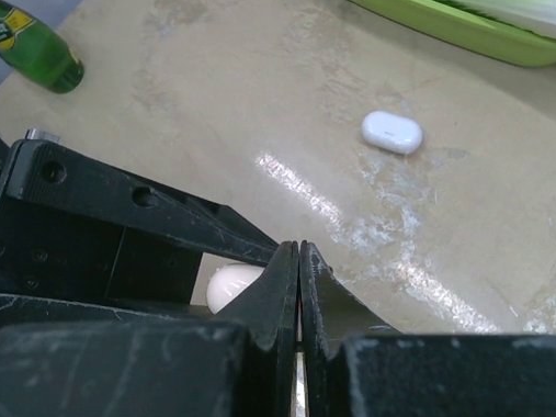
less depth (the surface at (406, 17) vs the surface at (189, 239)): The surface at (189, 239)
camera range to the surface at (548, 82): 453 millimeters
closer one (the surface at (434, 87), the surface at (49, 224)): The surface at (49, 224)
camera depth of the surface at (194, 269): 223 millimeters
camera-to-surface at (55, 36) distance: 548 millimeters
